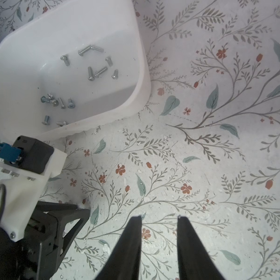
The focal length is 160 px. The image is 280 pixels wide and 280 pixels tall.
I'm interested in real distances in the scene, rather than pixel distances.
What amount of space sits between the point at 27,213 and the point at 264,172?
0.901ft

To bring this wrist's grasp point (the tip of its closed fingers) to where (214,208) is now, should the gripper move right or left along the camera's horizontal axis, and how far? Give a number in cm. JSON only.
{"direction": "right", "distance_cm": 8.9}

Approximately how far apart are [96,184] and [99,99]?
0.13 m

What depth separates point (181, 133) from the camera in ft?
0.73

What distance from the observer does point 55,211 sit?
0.708ft

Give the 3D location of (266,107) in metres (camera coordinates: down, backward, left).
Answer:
(-0.039, -0.182, -0.163)

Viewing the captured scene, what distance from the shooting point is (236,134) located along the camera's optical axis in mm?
194

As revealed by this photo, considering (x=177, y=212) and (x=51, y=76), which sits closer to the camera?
(x=177, y=212)

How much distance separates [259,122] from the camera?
0.18 m

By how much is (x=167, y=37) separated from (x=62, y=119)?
22.3 centimetres

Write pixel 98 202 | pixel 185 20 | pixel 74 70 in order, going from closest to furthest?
pixel 185 20 → pixel 98 202 → pixel 74 70

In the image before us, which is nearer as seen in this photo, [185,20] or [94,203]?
[185,20]

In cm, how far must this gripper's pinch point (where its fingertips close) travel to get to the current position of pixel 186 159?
13.6

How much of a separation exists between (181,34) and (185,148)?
0.16 m

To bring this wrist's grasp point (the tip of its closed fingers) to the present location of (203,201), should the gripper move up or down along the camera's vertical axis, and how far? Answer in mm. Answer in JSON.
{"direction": "down", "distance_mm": 29}

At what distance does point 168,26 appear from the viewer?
0.24 m

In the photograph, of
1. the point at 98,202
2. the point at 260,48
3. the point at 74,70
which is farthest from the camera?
the point at 74,70

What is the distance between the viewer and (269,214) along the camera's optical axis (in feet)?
0.58

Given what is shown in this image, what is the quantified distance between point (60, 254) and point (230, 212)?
21.5 cm

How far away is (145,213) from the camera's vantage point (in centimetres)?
23.9

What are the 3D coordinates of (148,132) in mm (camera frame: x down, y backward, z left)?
(-10, -242, -15)

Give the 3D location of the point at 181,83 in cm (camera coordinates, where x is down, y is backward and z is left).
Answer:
(-7.9, -22.5, -6.2)

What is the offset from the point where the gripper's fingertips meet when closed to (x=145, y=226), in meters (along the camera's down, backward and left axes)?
(0.072, -0.143, 0.003)

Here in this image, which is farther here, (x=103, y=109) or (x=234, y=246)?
(x=103, y=109)

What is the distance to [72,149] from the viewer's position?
0.967 ft

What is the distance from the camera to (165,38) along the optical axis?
0.24 meters

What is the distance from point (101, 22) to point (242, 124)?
25.5cm
